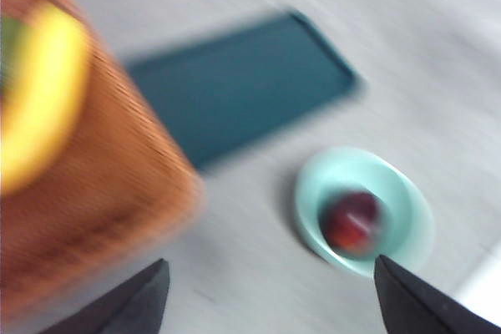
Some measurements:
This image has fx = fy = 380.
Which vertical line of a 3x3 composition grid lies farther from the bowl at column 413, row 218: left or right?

left

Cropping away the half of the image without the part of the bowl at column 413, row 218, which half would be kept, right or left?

right

